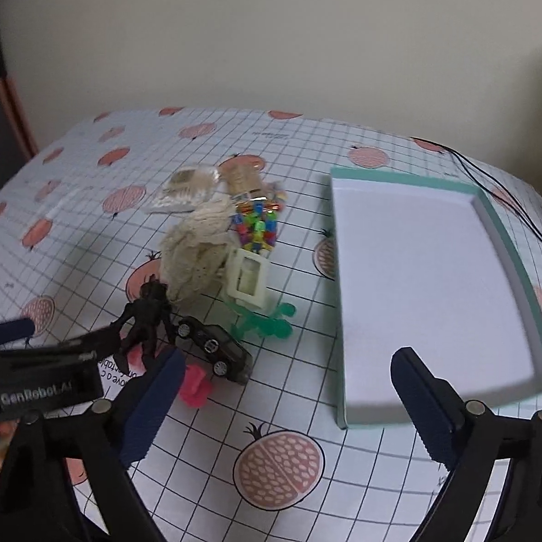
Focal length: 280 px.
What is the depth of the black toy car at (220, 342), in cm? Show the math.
Physical size: about 2.5 cm
Opposite edges: (206, 358), (229, 334)
Apparent size = sqrt((229 - 206)^2 + (358 - 334)^2) = 33 px
Distance from the camera = focal length * physical size / apparent size = 280 * 2.5 / 33 = 21.2 cm
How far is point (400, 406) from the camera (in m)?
0.197
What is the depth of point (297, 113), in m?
0.536
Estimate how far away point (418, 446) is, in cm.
17.6
